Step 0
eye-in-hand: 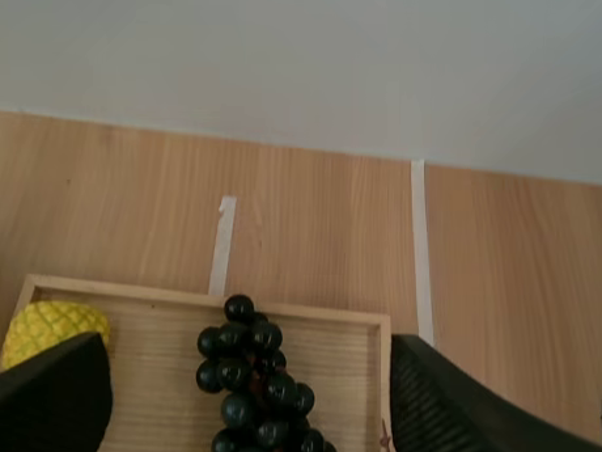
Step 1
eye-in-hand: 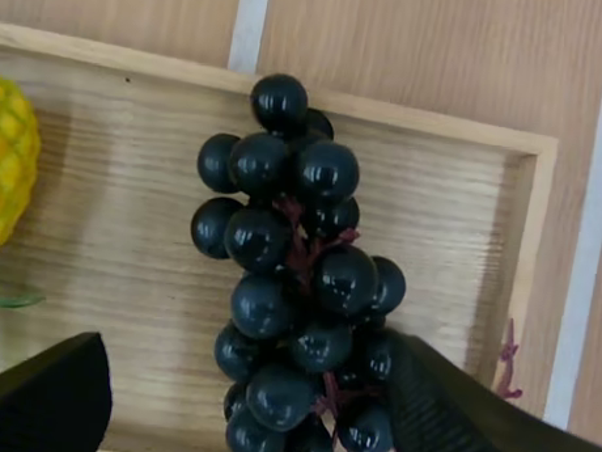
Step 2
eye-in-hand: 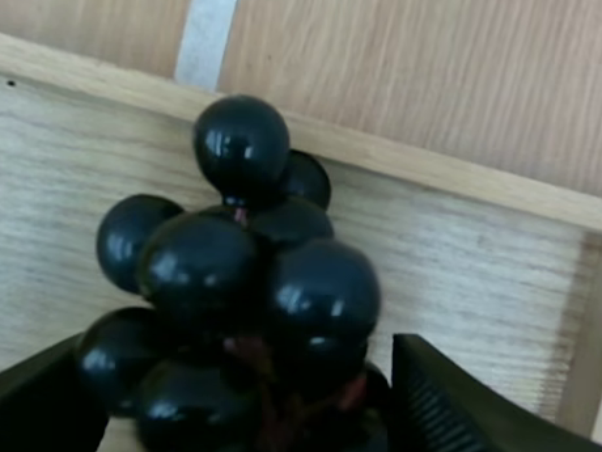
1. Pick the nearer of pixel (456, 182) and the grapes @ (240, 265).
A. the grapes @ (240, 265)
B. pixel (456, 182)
A
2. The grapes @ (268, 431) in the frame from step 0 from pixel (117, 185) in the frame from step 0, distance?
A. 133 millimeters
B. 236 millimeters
B
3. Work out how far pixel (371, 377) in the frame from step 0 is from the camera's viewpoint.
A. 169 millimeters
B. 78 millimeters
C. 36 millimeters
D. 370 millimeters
D
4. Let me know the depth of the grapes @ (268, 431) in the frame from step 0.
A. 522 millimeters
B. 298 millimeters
B
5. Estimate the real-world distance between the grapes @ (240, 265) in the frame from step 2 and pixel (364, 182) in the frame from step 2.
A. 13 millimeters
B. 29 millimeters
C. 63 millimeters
C
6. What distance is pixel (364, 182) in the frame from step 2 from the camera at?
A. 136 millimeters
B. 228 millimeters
A
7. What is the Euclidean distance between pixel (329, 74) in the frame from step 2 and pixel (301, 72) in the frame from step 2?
8 millimeters
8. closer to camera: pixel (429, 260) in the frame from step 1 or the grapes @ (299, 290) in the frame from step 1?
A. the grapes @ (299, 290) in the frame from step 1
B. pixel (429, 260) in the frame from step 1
A
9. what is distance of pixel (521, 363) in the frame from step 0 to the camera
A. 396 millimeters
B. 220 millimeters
A
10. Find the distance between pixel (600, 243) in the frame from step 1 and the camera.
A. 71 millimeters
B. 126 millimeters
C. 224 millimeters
C
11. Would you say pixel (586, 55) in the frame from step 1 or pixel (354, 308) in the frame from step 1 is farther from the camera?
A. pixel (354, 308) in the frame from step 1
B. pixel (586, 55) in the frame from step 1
B
